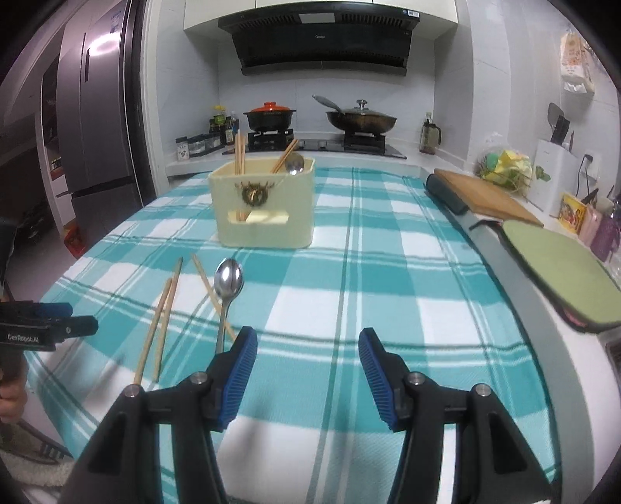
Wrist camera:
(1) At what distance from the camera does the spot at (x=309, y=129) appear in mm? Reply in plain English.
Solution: It's roughly 1187 millimetres from the lens.
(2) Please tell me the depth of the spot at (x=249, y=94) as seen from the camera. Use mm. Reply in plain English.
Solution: It's roughly 1080 millimetres from the lens.
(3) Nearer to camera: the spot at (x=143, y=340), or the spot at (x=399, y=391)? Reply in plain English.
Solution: The spot at (x=399, y=391), it seems.
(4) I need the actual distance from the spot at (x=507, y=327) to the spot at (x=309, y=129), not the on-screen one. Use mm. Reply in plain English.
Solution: Estimated: 1319 millimetres.
